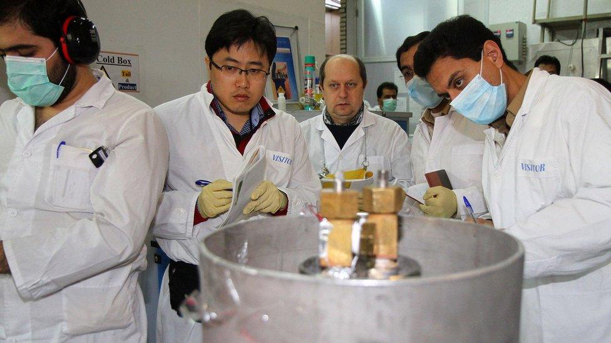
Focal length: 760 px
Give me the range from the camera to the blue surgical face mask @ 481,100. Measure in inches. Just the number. 69
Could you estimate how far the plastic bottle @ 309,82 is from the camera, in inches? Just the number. 118
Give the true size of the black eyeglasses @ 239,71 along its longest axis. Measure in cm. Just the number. 14
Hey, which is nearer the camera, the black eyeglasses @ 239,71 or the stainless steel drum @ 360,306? stainless steel drum
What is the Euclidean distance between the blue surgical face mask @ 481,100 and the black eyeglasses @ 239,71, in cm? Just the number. 58
